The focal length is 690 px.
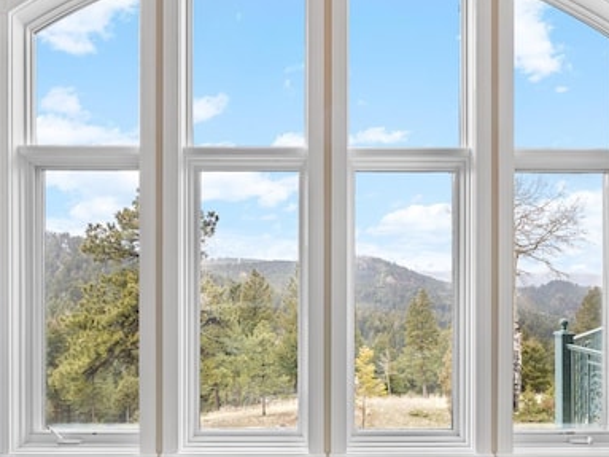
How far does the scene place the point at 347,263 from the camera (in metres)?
3.16

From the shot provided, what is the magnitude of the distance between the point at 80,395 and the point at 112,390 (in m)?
0.16

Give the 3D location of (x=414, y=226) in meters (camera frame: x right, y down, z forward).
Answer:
(0.53, -0.01, 3.28)

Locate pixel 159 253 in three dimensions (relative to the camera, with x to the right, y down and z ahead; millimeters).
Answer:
(-664, 118, 3171)

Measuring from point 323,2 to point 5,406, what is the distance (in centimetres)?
237

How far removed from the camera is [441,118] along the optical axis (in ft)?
10.8

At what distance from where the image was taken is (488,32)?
10.4 feet

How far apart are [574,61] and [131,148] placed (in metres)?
2.18

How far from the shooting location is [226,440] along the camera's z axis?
3.24m

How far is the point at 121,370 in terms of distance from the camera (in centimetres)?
331

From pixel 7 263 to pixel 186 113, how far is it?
3.54 ft

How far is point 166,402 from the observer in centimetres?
312

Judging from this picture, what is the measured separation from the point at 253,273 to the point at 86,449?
113cm

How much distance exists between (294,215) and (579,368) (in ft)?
5.14

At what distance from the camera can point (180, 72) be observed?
127 inches

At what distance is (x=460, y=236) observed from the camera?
10.7ft

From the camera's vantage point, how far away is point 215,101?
3.32 meters

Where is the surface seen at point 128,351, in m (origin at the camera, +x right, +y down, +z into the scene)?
(-0.85, 0.59, 3.31)
